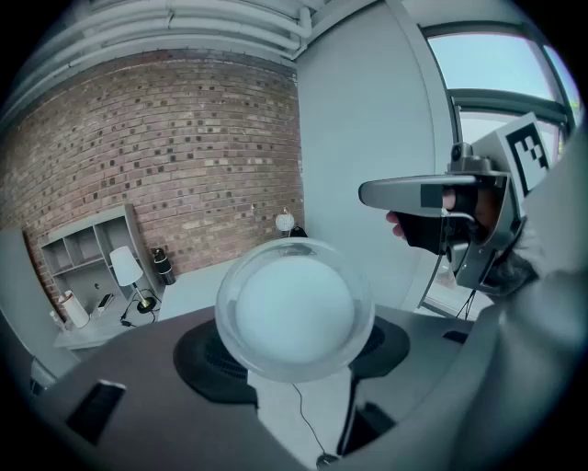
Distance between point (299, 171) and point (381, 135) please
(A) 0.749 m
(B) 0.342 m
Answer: (A) 0.749 m
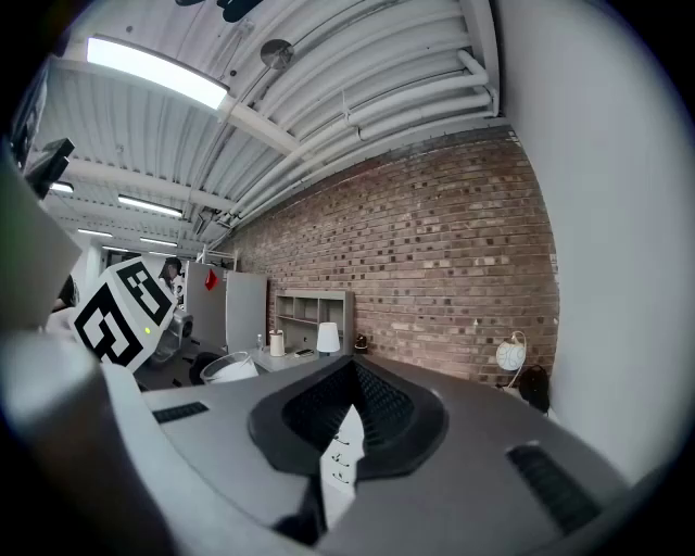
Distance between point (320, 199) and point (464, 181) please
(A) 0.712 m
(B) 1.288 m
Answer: (B) 1.288 m
